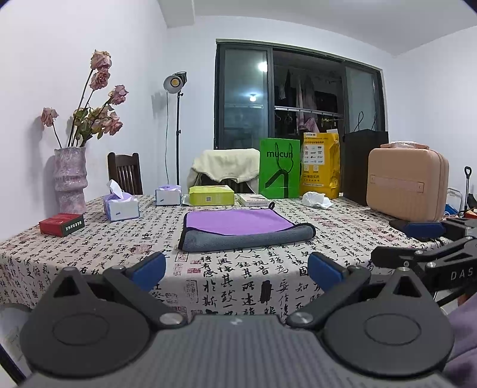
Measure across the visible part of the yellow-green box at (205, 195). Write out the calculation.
Real span ≈ 16.9 cm
Opposite edges: (189, 196), (234, 194)
Span in the image = √((234 - 189)² + (196 - 194)²) = 45 px
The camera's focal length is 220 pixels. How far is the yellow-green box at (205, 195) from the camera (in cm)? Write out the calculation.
Distance = focal length · real span / span in the image = 220 · 16.9 / 45 = 82.6 cm
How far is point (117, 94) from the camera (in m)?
0.66
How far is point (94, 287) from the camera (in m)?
0.08
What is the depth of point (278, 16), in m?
2.06
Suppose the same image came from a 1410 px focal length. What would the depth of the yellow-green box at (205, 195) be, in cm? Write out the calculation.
Distance = focal length · real span / span in the image = 1410 · 16.9 / 45 = 529.5 cm
